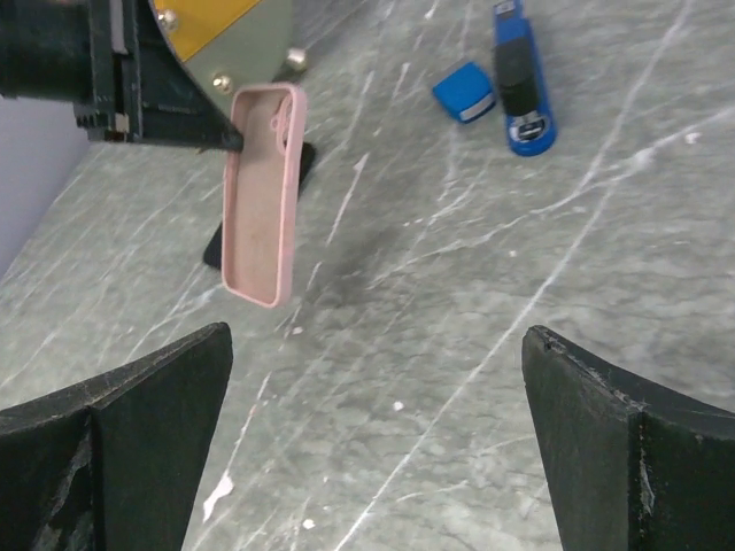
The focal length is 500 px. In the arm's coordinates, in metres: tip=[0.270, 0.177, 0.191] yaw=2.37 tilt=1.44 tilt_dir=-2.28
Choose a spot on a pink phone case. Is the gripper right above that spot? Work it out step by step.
Pink phone case: at (270, 103)
Where the gripper would land: (520, 454)
Error right in the picture ≈ -0.116 m
Error up in the picture ≈ 0.220 m
Picture right, in the arm's axes = (cos(yaw), sin(yaw)) = (cos(2.37), sin(2.37)) = (-0.717, 0.697)
Picture up, in the arm's axes = (-sin(yaw), cos(yaw)) = (-0.697, -0.717)
Move = error right × picture right + error up × picture up = -0.116 × (-0.717, 0.697) + 0.220 × (-0.697, -0.717) = (-0.070, -0.239) m
Goal = tip + move = (0.270, 0.177) + (-0.070, -0.239) = (0.200, -0.062) m
Length of the move = √((-0.070)² + (-0.239)²) = 0.249 m
Lined up (within 0.02 m)? 0.249 ≥ 0.02, so no
